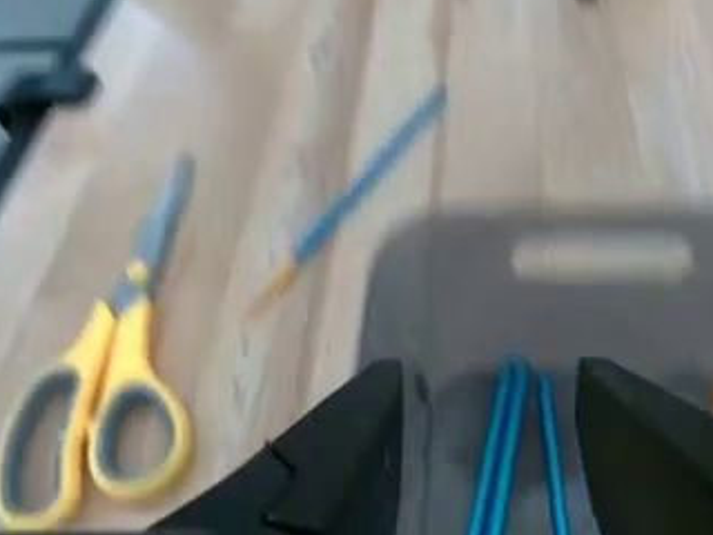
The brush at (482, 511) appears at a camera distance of 242 mm.
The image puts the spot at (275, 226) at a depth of 345 mm.
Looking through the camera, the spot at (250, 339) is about 307 mm away.
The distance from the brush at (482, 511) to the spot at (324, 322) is 104 mm.
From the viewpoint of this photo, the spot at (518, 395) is 264 mm away.
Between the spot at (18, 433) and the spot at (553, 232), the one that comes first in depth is the spot at (553, 232).
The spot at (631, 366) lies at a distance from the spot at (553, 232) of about 75 mm.
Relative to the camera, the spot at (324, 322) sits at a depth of 306 mm.
